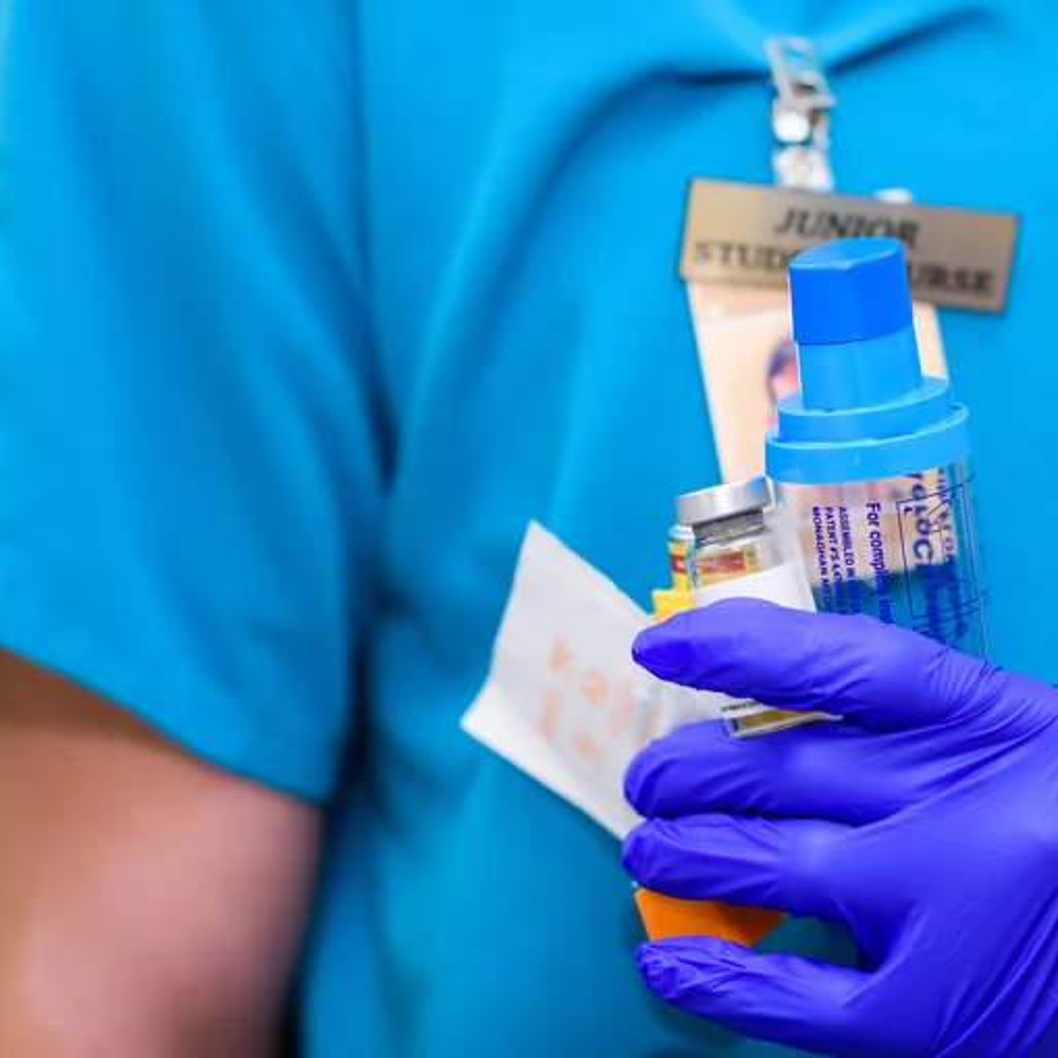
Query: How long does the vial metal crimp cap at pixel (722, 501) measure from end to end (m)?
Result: 0.018 m
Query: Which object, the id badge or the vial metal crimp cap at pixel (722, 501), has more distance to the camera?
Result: the id badge
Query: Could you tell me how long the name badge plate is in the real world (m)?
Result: 0.077 m
